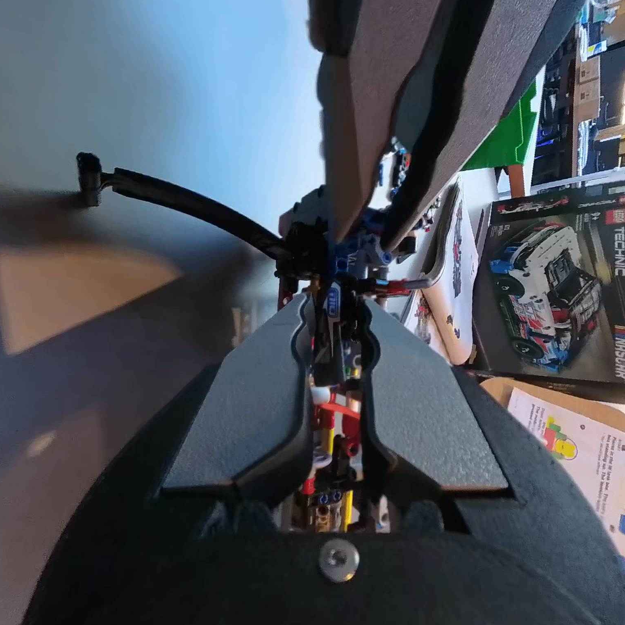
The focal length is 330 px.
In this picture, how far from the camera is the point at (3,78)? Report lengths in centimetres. 14.1 cm.
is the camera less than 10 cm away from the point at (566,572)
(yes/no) Yes.
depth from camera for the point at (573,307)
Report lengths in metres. 0.539 m.
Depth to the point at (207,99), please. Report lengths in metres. 0.206 m.
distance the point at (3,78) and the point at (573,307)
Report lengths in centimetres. 70.0 cm.
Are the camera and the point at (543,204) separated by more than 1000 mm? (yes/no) No.
